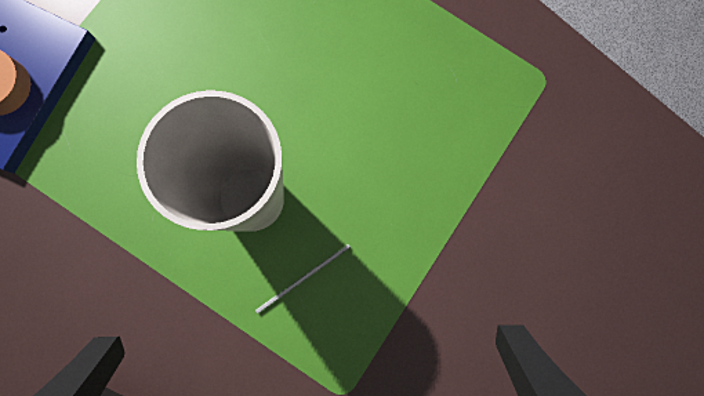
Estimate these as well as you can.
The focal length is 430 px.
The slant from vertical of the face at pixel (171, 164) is 5 degrees.
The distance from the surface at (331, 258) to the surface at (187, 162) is 5 in.
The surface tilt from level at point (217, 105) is 85 degrees.
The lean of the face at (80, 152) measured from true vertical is 90 degrees.
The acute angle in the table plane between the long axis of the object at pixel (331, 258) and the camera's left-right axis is 36 degrees.
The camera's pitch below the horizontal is 79 degrees.
